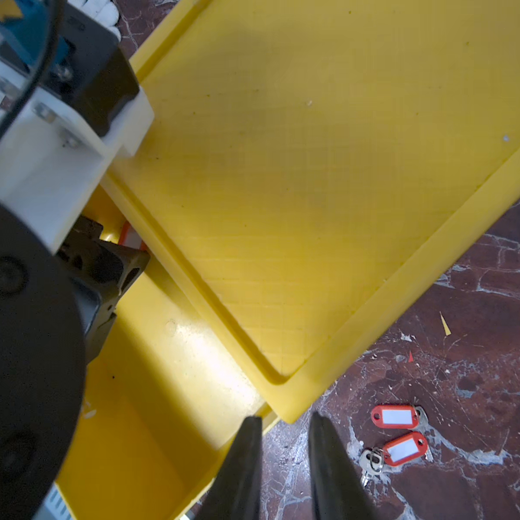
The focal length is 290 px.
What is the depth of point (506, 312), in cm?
30.9
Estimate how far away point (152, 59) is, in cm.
15.6
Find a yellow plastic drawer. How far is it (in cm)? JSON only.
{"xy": [355, 128], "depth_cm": 13.4}
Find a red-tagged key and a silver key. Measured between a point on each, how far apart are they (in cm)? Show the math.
Red-tagged key: pixel (407, 446), depth ≈ 31.3 cm
Silver key: pixel (370, 461), depth ≈ 32.1 cm
Offset across the image ≈ 4.3 cm
Depth offset = 32.1 − 31.3 = 0.8 cm
Total distance = √(offset across the image² + depth offset²) = √(4.3² + 0.8²) = 4.4 cm
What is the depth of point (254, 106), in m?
0.14
